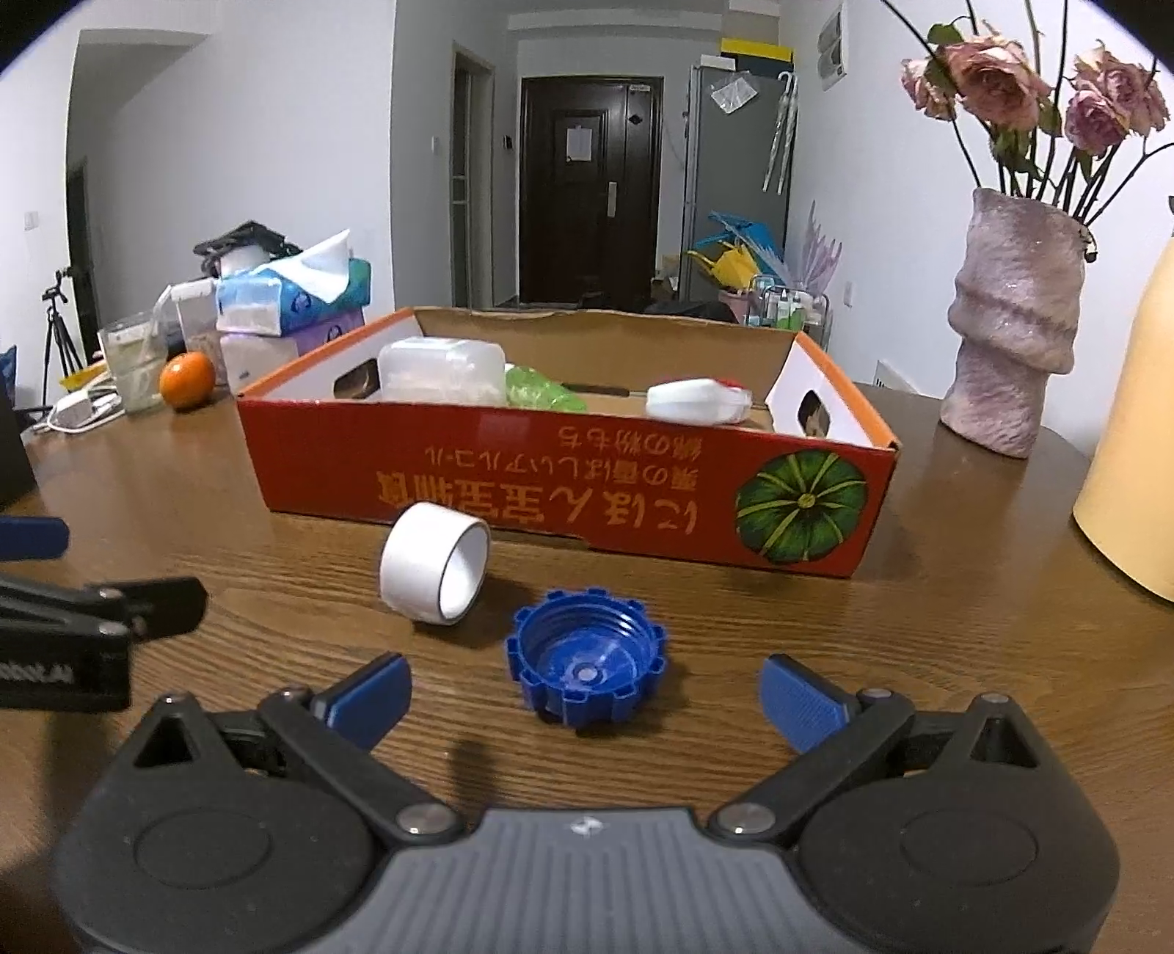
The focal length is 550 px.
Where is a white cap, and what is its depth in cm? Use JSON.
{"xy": [435, 562], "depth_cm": 18.7}
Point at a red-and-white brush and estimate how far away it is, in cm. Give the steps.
Location: (701, 401)
Endpoints: (697, 426), (700, 379)
Apparent size = sqrt((700 - 697)**2 + (426 - 379)**2) = 47 px
Real size ~ 1.6 cm
Distance = focal length * real size / apparent size = 550 * 1.6 / 47 = 18.7 cm
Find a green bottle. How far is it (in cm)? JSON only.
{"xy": [540, 390], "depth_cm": 36.0}
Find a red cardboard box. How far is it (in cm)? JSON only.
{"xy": [573, 481], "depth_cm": 23.7}
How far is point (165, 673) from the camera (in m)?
0.175
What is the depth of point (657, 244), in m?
4.120
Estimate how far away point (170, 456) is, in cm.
35.0
